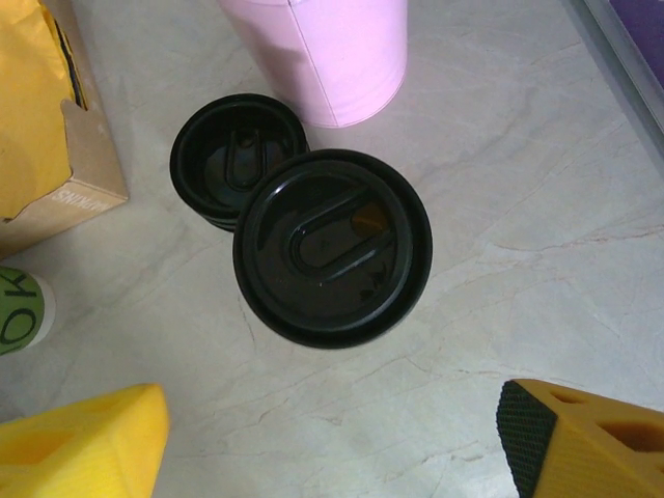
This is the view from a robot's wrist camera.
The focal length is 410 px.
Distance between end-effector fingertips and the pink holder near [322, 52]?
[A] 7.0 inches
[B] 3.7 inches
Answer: A
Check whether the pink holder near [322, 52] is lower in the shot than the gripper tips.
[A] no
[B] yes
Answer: A
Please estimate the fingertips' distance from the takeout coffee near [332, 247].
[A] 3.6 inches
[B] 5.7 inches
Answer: A
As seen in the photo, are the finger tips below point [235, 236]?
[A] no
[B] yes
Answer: B
